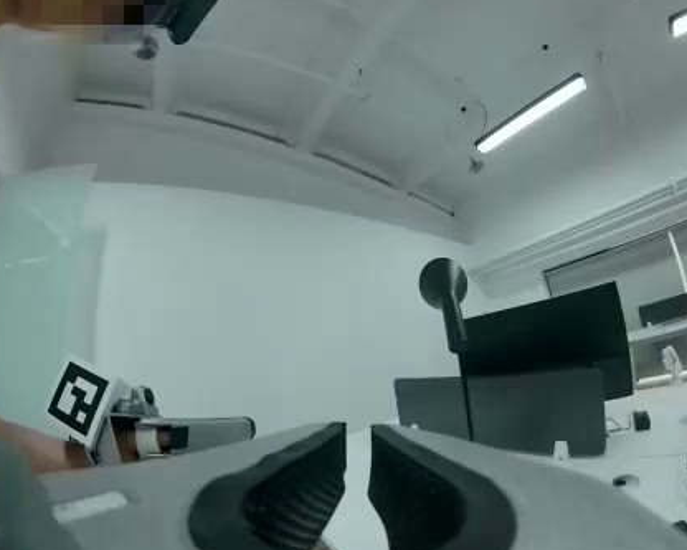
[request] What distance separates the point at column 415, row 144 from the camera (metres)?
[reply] 2.936 metres
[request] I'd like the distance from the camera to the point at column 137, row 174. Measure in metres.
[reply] 1.763 metres
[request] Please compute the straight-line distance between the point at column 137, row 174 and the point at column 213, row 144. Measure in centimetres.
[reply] 79.5 centimetres
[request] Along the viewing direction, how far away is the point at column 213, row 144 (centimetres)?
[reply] 225.0 centimetres
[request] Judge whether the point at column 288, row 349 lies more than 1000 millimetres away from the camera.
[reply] yes
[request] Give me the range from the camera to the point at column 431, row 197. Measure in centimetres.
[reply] 376.6 centimetres
